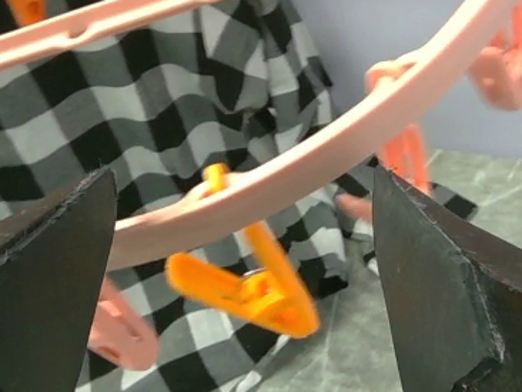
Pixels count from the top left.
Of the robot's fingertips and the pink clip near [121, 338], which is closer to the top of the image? the robot's fingertips
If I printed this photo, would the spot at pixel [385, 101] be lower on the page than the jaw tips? nope
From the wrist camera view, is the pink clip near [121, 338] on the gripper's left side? yep
